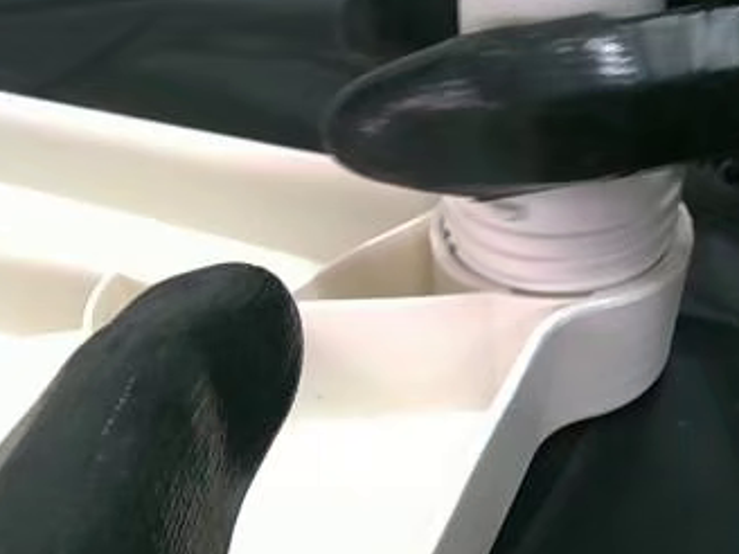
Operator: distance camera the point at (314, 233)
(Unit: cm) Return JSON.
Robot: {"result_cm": 20.0}
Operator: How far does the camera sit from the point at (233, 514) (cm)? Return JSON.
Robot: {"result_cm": 9.0}
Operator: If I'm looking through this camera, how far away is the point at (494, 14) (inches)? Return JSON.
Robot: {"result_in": 5.6}
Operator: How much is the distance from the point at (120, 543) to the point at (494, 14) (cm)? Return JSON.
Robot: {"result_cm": 10.5}
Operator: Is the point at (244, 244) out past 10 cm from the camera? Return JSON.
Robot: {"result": true}
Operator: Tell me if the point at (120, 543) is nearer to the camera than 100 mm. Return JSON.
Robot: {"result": true}
